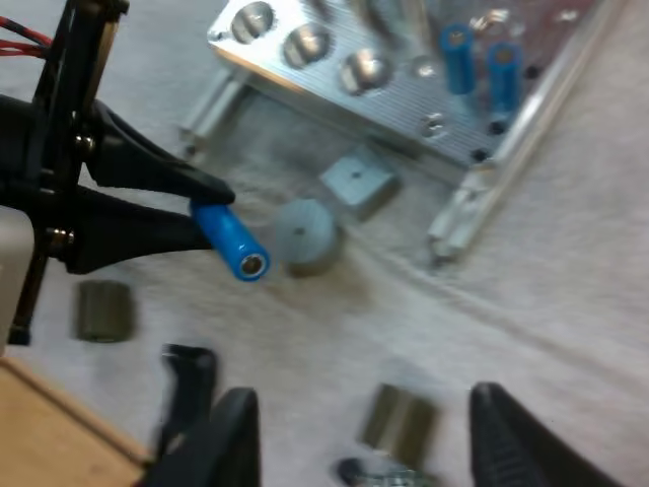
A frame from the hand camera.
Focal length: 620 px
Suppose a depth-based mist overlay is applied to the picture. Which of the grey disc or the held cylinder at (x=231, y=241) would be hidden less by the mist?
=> the held cylinder
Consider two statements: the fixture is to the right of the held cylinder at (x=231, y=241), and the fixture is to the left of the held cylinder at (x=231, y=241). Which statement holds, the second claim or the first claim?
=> the first claim
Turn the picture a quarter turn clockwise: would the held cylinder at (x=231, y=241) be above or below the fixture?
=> above
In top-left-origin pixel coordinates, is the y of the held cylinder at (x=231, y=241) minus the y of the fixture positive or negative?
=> positive
